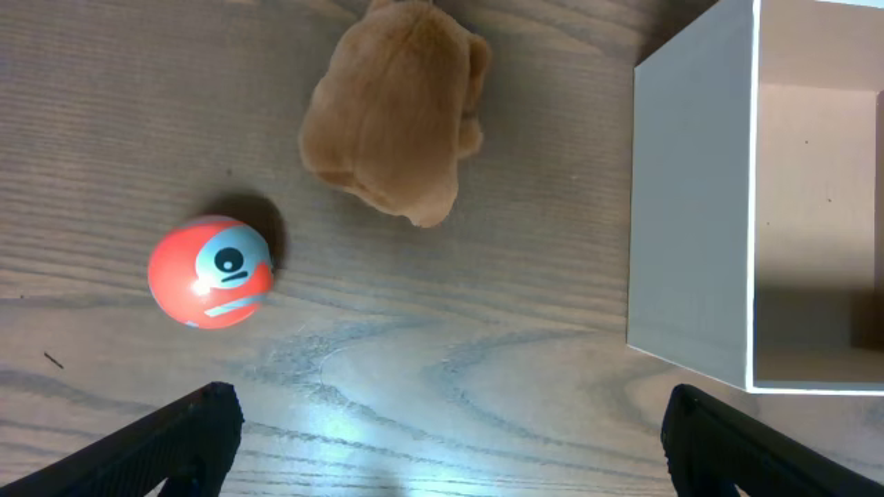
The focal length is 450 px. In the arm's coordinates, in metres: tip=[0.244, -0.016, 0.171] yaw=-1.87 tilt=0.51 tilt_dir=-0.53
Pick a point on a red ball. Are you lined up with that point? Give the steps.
Red ball: at (210, 271)
Spot straight below the gripper: (407, 315)
Gap right in the image ≈ -0.096 m
Gap up in the image ≈ 0.027 m
Image right, in the arm's axes = (cos(yaw), sin(yaw)) = (cos(-1.87), sin(-1.87)) = (-0.295, -0.956)
Image up, in the arm's axes = (-sin(yaw), cos(yaw)) = (0.956, -0.295)
Move = gap right × image right + gap up × image up = -0.096 × (-0.295, -0.956) + 0.027 × (0.956, -0.295) = (0.054, 0.084) m
New position = tip + move = (0.244, -0.016) + (0.054, 0.084) = (0.298, 0.068) m
Length of the move = √(0.054² + 0.084²) = 0.100 m
Lined up (within 0.02 m)? 0.100 ≥ 0.02, so no
